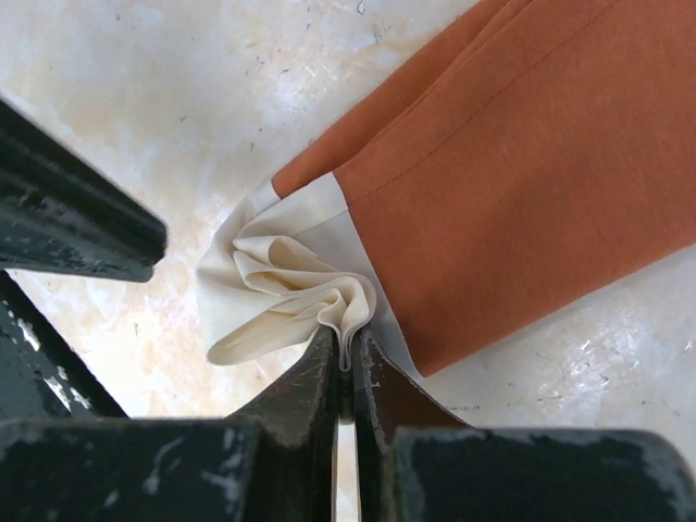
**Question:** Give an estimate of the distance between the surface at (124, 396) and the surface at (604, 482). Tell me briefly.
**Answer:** That's roughly 201 mm.

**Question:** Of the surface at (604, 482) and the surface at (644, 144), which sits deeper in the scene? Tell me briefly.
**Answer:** I think the surface at (644, 144).

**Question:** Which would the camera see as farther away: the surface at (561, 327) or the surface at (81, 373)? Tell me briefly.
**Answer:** Farther: the surface at (81, 373)

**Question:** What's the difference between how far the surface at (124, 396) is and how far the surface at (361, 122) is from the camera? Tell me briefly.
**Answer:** The surface at (124, 396) is farther by 48 mm.

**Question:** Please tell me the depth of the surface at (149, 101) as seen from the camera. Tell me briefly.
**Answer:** The depth is 179 mm.

